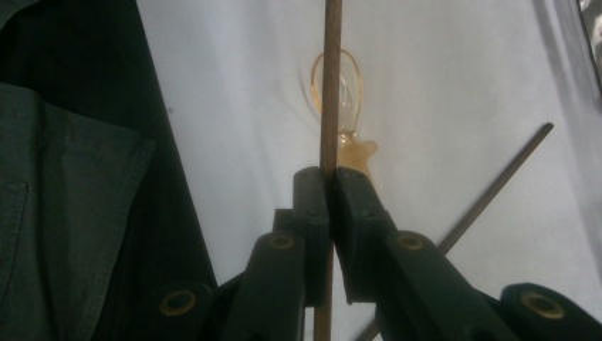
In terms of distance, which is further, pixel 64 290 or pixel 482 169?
pixel 64 290

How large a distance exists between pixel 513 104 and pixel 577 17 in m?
0.065

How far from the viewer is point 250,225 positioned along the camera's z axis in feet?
0.562

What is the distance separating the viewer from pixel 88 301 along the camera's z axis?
216mm

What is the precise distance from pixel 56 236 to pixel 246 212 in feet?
0.479

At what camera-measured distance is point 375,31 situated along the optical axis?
17.8cm

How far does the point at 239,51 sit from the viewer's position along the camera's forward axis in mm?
172

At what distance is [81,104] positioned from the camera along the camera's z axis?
0.229 m

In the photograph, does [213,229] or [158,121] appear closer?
[213,229]

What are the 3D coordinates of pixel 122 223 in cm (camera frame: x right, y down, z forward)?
(-12.7, 3.8, 22.0)

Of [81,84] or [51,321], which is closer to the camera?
[51,321]

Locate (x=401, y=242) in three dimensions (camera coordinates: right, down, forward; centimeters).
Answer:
(2.1, 1.5, 6.5)

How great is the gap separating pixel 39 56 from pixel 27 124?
5.3 cm

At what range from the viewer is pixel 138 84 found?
0.231m

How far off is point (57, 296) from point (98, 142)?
0.110 m

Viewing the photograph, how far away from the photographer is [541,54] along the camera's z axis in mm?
185

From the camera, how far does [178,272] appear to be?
0.222 meters

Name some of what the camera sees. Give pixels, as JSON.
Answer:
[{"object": "thin brown wooden stick", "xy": [330, 85]}]
